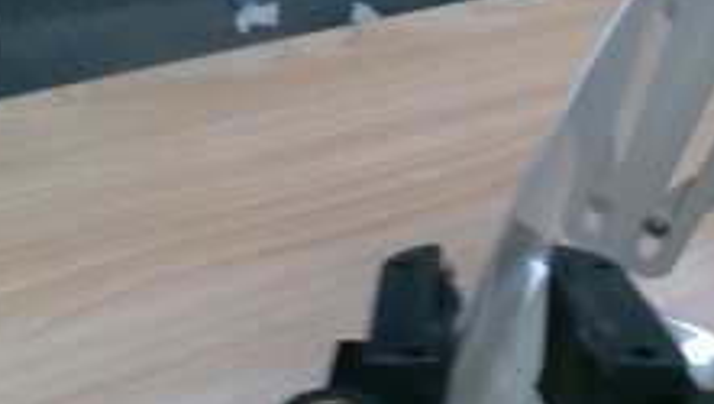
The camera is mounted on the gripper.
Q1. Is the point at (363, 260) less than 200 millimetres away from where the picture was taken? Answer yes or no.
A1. No.

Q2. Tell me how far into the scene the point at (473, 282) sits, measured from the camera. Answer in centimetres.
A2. 26 centimetres.

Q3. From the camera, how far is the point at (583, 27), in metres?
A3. 0.37 metres.

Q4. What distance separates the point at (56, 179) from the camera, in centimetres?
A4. 30 centimetres.

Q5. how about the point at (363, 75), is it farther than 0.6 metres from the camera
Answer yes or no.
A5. No.

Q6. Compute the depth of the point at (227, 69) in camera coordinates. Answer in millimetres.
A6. 346 millimetres.

